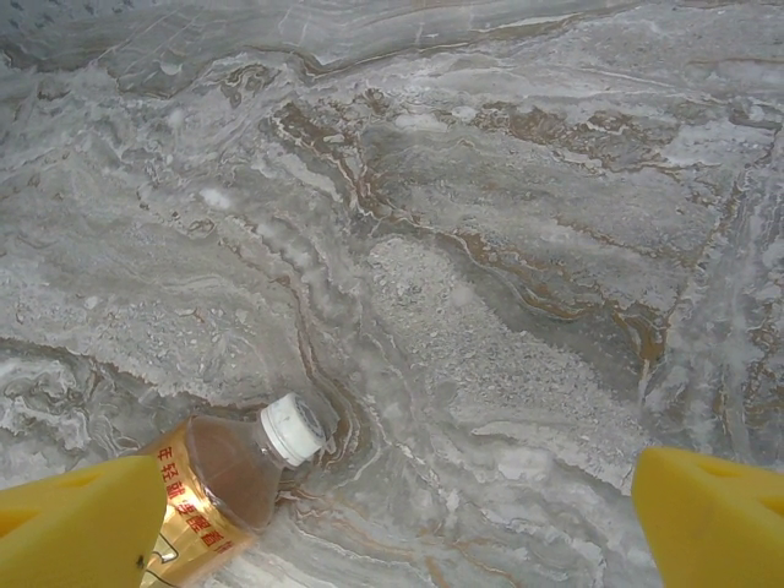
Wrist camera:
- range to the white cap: 0.212 m
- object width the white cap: 0.022 m
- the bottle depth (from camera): 0.203 m
